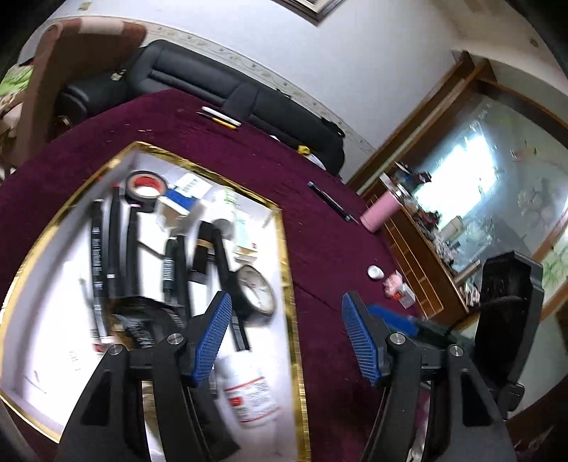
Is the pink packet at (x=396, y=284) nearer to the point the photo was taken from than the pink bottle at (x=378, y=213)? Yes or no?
yes
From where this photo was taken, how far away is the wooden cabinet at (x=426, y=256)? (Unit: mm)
Its depth is about 987 mm.
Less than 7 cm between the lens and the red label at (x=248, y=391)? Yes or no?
no
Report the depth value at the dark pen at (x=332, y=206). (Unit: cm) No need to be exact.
Looks like 59 cm.
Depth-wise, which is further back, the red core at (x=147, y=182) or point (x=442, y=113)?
I'd go with point (x=442, y=113).
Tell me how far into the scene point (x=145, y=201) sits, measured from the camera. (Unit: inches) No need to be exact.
Around 8 in.
